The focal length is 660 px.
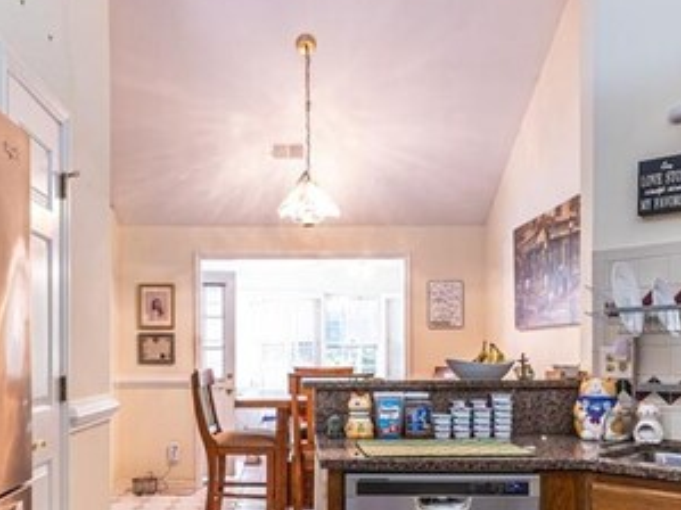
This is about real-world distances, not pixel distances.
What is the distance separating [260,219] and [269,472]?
7.64 ft

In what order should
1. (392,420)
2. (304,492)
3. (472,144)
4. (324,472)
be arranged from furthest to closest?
(472,144) > (304,492) > (392,420) > (324,472)

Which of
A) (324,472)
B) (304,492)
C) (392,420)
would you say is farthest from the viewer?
(304,492)

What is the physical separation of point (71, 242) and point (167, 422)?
314 cm

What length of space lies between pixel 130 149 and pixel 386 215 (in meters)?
2.10

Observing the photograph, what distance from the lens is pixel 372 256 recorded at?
5759mm

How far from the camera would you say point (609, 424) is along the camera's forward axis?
2.29 meters

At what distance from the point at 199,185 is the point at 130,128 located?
71 centimetres

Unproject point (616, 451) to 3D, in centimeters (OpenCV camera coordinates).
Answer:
(88, 63, 208)

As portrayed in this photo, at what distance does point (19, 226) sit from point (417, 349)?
4466mm

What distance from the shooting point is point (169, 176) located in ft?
16.8

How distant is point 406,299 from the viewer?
18.7 ft

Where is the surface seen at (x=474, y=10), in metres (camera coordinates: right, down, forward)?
(0.77, -1.38, 4.07)

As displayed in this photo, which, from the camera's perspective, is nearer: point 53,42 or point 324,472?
point 324,472

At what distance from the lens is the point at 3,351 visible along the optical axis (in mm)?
1397

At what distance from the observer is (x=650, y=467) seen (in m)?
1.82

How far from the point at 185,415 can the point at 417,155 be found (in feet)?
9.05

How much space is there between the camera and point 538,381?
8.16 feet

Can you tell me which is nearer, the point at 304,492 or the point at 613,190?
the point at 613,190

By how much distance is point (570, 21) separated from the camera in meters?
4.00

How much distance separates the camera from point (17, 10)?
85.0 inches

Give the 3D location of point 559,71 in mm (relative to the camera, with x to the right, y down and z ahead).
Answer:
(1281, -1052, 4135)

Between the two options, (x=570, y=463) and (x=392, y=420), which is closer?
(x=570, y=463)
